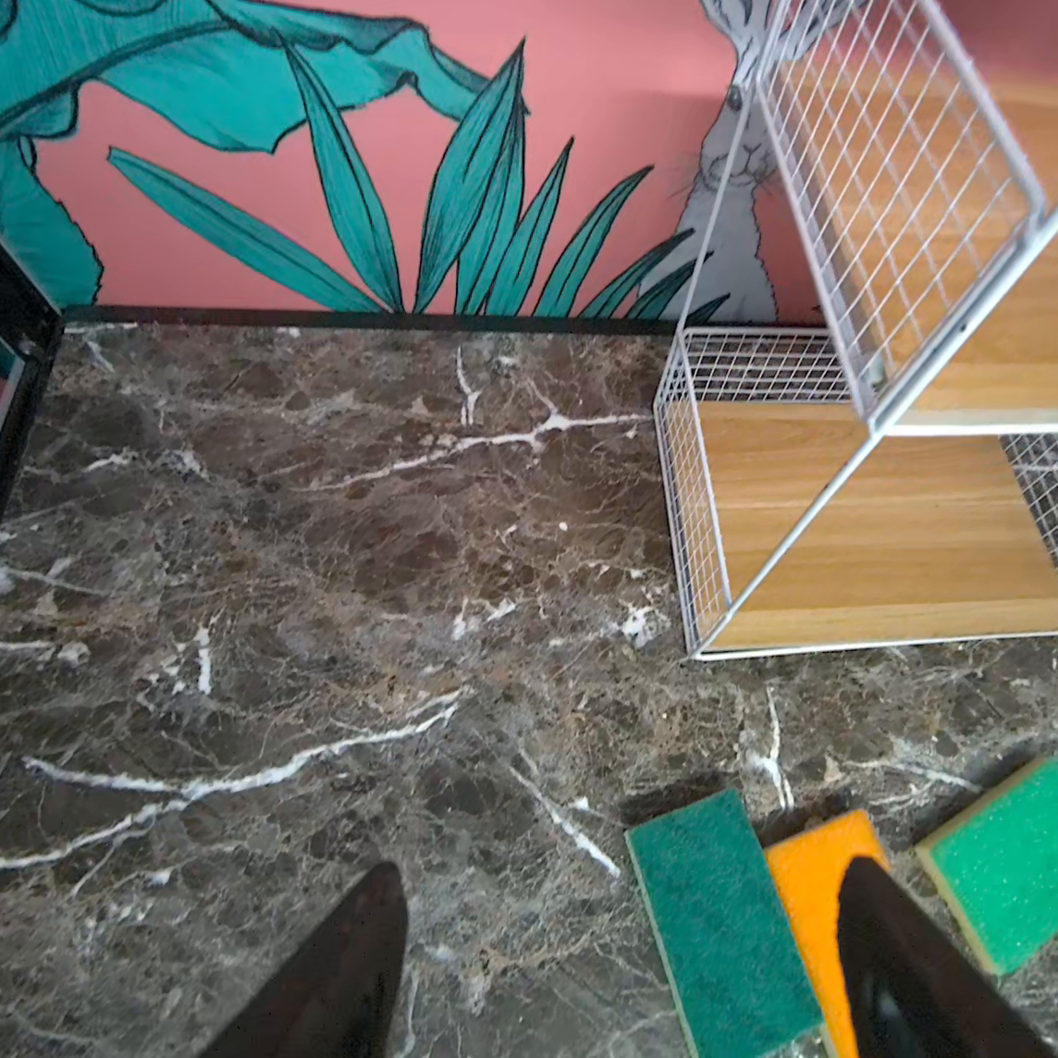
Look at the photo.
Input: If you're looking at the orange sponge at (811, 861) in the image and want to look at the table green sponge at (1027, 857) next, which way do you shift your gaze, right or left?
Output: right
Input: If the table green sponge at (1027, 857) drifted to the right in the image and the orange sponge at (811, 861) didn't move, would the two get closer horizontally?
Output: no
